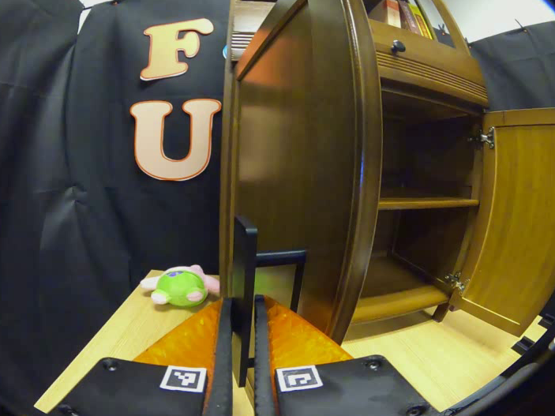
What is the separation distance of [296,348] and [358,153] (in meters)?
0.103

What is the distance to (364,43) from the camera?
0.105 metres

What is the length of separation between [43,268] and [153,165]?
1.863 ft

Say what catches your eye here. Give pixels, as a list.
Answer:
- dark handle (245, 275)

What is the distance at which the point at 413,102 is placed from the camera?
1.385 feet

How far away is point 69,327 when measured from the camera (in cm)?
57.4

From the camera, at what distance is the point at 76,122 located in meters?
0.622

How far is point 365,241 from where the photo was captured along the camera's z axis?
0.418 ft

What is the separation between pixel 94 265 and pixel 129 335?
478mm

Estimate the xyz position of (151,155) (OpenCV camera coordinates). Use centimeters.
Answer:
(-42.4, -20.0, 76.3)

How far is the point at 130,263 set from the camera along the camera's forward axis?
34.34 inches

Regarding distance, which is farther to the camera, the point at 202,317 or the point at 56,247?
the point at 56,247

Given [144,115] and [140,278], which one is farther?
[140,278]

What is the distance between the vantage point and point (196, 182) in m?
0.812

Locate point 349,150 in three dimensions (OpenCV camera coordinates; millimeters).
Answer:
(37, -32, 122)

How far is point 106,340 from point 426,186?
3.034ft

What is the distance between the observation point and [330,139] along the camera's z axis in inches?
5.34

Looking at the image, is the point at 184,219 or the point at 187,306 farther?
the point at 184,219
